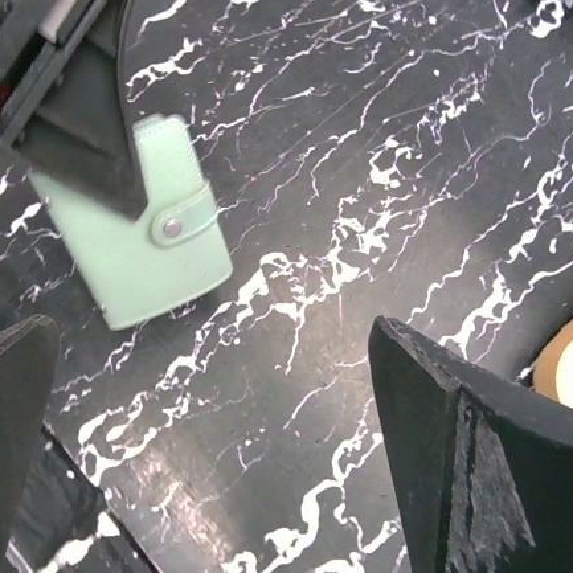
In the pointing direction, the distance still to close between the jaws and the strap @ column 183, row 219 is 5.2 inches.
The lateral shift required before the jaws line up with the card holder @ column 155, row 258 is 1.5 inches left.
With respect to the fingers, the strap @ column 183, row 219 is located on the left.
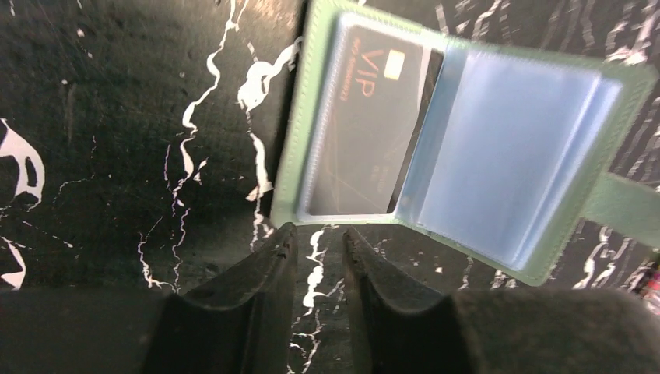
In the pointing direction, the distance still to close between the jaws and the dark VIP card @ column 388, row 68 is 2.4 inches.
The lateral shift required before the jaws line up with the dark VIP card @ column 388, row 68 is 1.3 inches right.
With respect to the fingers, the strap @ column 622, row 206 is located on the right.
